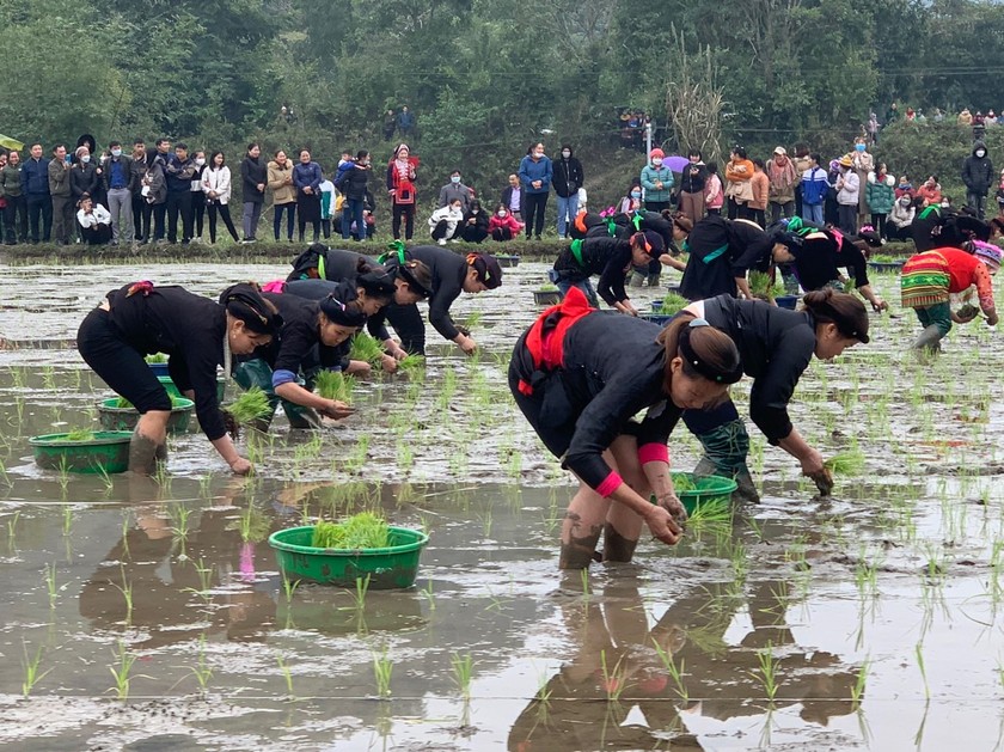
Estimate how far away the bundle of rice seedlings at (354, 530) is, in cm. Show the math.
Opposite edges: (313, 530), (389, 530)
Physical size: about 28.1 cm
Size in pixels = 389 - 313 = 76 px
Focal length: about 1650 px
Depth = focal length * physical size / size in pixels = 1650 * 28.1 / 76 = 610.1 cm
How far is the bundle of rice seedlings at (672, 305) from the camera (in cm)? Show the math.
Opposite edges: (661, 312), (681, 295)
Physical size: about 22.9 cm
Size in pixels = sqrt((681 - 661)^2 + (312 - 295)^2) = 26 px
Depth = focal length * physical size / size in pixels = 1650 * 22.9 / 26 = 1453.3 cm
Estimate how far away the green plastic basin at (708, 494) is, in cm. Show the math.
Opposite edges: (675, 488), (736, 488)
Physical size: about 26.0 cm
Size in pixels = 736 - 675 = 61 px
Depth = focal length * physical size / size in pixels = 1650 * 26.0 / 61 = 703.3 cm
